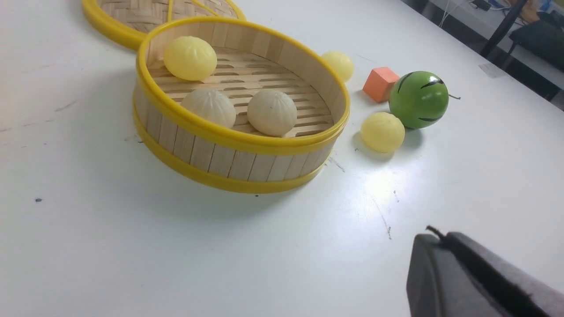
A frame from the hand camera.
Which has the larger distance to the camera, the spot at <128, 197> or the spot at <348, 228>?
[A] the spot at <348, 228>
[B] the spot at <128, 197>
[A]
Give me the depth of the spot at <199, 14>.
[A] 208.6 centimetres
[B] 105.3 centimetres
[C] 413.1 centimetres
[D] 53.2 centimetres
[D]
When you look at this photo, can you tell me which of the two, the spot at <46, 42> or the spot at <365, 267>, is positioned farther away from the camera that took it?
[A] the spot at <46, 42>
[B] the spot at <365, 267>
[A]
